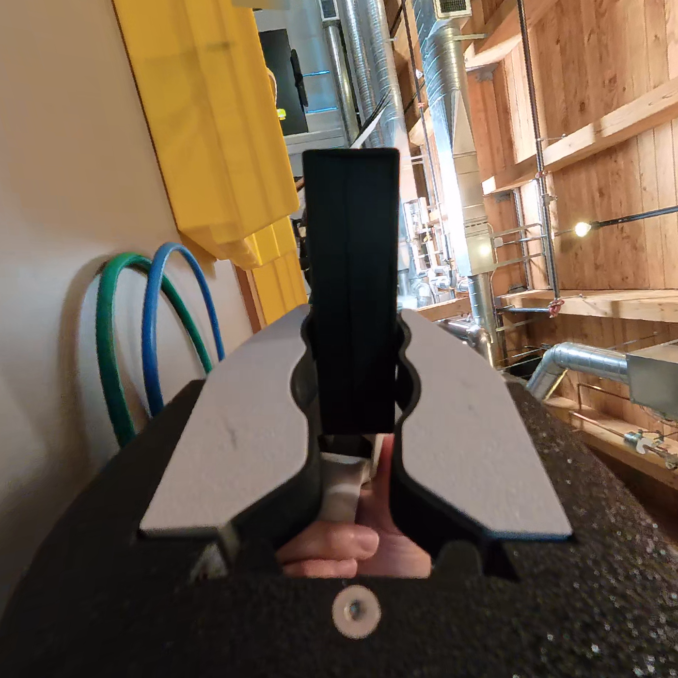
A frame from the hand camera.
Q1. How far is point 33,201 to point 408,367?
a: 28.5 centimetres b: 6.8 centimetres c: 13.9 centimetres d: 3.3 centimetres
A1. c

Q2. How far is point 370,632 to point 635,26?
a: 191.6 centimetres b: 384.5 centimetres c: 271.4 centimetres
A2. b

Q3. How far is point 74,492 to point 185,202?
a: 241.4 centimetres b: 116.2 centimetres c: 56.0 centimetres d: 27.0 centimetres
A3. d

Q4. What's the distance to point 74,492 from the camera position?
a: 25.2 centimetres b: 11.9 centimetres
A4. b

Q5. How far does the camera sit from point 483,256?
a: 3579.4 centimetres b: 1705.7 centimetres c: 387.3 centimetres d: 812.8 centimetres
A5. c

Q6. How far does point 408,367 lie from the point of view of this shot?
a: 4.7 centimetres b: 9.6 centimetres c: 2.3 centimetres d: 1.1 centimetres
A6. b

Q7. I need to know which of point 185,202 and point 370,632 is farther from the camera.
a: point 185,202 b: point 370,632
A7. a

